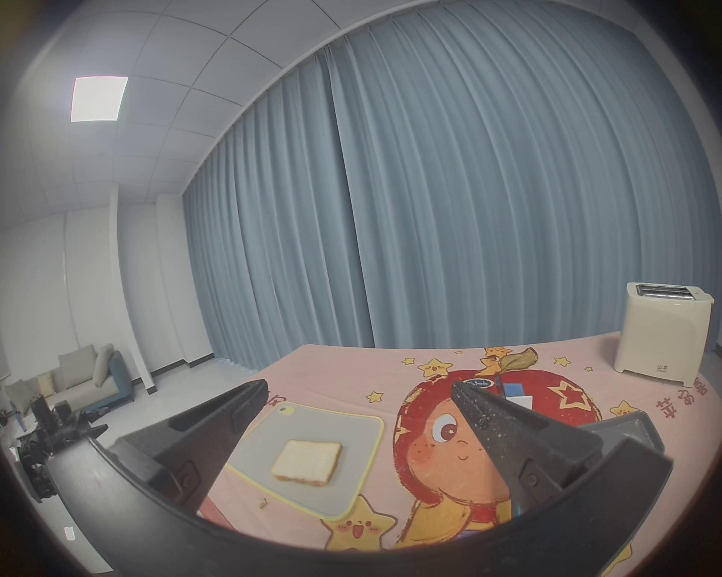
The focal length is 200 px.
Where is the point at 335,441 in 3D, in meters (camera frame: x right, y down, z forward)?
(-0.042, 0.258, 0.276)

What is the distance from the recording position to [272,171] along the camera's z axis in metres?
1.313

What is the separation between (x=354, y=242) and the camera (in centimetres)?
113.1

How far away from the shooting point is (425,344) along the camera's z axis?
107.3cm

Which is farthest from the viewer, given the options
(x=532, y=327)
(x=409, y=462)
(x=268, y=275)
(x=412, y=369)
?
(x=268, y=275)

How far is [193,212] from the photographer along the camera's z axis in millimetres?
2205

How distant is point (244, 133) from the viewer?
1.437m

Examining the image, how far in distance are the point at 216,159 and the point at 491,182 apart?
107.88 inches

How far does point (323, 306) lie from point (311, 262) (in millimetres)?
319

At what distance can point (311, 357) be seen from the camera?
0.641m

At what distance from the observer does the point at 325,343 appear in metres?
1.412

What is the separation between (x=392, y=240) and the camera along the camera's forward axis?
1024mm

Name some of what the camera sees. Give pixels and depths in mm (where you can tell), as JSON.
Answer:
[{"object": "bread", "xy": [307, 461], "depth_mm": 227}, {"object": "cream toaster", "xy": [663, 331]}]

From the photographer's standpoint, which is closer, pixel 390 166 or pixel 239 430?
pixel 239 430

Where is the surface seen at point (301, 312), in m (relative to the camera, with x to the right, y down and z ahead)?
(-0.469, 0.185, 1.492)

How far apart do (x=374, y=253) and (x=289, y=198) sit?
0.767m

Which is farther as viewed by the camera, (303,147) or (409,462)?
(303,147)

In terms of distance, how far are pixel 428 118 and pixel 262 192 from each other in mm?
1341
